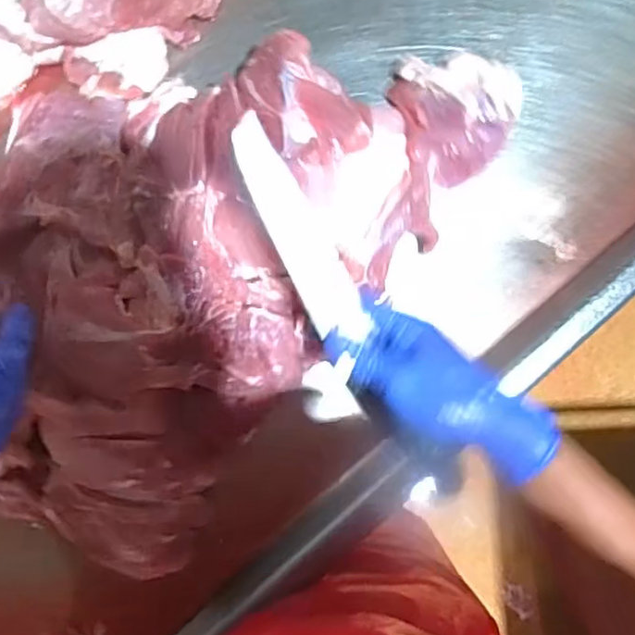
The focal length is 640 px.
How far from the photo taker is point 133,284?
19.50 inches

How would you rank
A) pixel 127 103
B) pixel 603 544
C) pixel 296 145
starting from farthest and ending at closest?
1. pixel 127 103
2. pixel 296 145
3. pixel 603 544

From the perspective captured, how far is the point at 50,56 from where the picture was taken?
56.9 centimetres

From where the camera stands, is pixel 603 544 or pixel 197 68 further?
pixel 197 68

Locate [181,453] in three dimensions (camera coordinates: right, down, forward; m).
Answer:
(-0.107, 0.106, 0.507)

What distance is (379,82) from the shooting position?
1.953 ft

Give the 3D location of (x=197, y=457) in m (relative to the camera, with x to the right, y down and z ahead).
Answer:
(-0.096, 0.111, 0.513)

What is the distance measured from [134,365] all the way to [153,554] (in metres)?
0.152

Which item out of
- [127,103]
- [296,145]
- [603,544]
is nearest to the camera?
[603,544]

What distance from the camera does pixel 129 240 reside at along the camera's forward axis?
50.5cm

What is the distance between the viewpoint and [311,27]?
1.962ft

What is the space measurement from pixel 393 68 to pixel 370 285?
20.8 cm

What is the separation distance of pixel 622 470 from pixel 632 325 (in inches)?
12.50

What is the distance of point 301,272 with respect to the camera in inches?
17.31

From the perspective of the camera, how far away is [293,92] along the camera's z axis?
1.630 ft

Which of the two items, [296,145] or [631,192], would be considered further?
[631,192]

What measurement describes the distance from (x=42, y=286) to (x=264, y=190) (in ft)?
0.673

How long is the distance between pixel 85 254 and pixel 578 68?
0.487 meters

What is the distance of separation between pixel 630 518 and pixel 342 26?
48.1cm

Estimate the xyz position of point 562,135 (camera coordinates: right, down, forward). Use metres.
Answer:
(0.236, -0.176, 0.608)

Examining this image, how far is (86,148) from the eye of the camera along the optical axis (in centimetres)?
52.2

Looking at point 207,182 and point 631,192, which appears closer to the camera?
point 207,182

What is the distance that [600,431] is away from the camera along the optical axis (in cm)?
141.1
